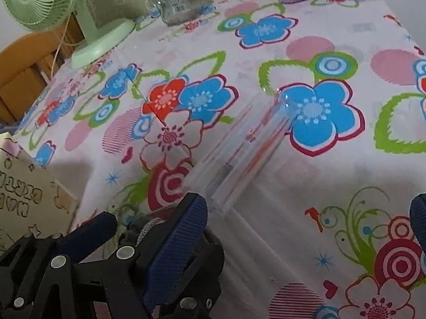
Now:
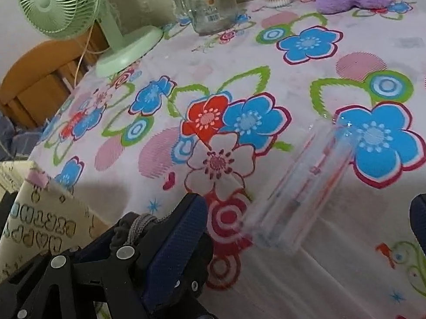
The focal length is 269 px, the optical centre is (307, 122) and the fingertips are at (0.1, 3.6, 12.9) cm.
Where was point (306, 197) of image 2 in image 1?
[238, 161]
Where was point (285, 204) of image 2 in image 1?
[219, 167]
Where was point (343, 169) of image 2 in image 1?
[278, 138]
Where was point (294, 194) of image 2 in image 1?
[227, 159]
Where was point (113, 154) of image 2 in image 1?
[81, 135]
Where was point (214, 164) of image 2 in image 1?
[167, 138]
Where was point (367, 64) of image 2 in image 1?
[317, 46]
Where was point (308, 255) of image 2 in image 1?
[239, 216]
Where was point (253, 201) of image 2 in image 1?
[194, 166]
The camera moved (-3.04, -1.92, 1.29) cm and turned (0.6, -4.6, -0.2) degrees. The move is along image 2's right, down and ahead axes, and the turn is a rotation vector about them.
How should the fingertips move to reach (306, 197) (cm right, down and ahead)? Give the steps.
In image 1: (238, 161)
Lens distortion: small
Without the rotation = (238, 161) rotated by (-0.6, 4.6, 0.2) degrees = (260, 163)
Parallax in x = 260 - 306 = -46 px
Pixels from centre = 260 - 307 = -47 px
Depth = (focal length * move right - pixels from centre * move ahead) / parallax = (269 * (-3.04) - (-47) * 1.29) / (-46) = (-817.76 - (-60.63)) / (-46) = -757.13 / (-46) = 16.5 cm
Right of the camera = (x - centre x) * depth / focal length = (306 - 307) * 16.5 / 269 = -0.1 cm
Down from the camera = (y - centre y) * depth / focal length = (197 - 122) * 16.5 / 269 = 4.6 cm
Offset = (right, down, depth) - fingertips = (-0.1, 4.6, 16.5) - (0.1, 3.6, 12.9) = (-0.2, 1.0, 3.6) cm
Between the fingers? no
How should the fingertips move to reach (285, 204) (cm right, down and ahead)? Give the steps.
In image 1: (219, 167)
Lens distortion: too large to triangulate
Depth: about 15.8 cm
Right of the camera: about -1.3 cm
Down from the camera: about 5.0 cm
Offset = (right, down, depth) - fingertips = (-1.3, 5.0, 15.8) - (0.1, 3.6, 12.9) = (-1.4, 1.4, 2.9) cm
Between the fingers? no
